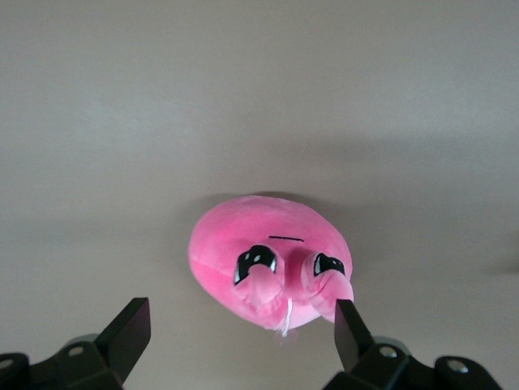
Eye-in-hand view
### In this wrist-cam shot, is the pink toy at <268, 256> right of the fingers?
Yes.

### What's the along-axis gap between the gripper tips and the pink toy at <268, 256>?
~0.100 metres.

